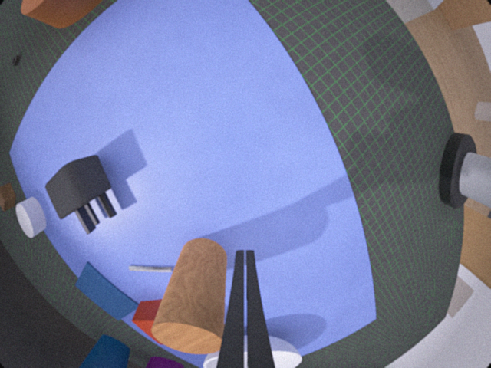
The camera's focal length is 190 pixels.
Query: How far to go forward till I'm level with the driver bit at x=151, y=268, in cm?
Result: Roughly 2.0 cm.
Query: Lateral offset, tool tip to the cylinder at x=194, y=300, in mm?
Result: Probably 24 mm to the left.
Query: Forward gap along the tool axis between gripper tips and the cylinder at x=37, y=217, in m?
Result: The cylinder at x=37, y=217 is 0.006 m ahead.
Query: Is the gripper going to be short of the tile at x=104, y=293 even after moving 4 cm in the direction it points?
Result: no
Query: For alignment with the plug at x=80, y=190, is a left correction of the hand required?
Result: yes
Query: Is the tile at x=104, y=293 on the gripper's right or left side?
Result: From what I can see, left.
